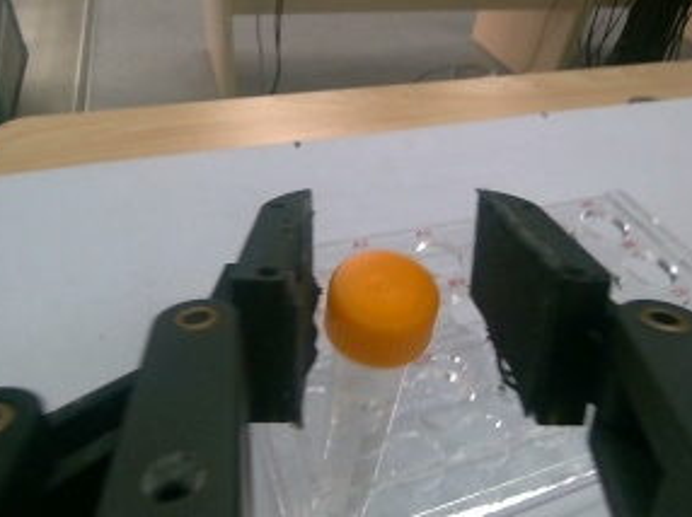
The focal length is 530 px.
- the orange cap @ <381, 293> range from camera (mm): 96
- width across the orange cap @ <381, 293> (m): 0.020
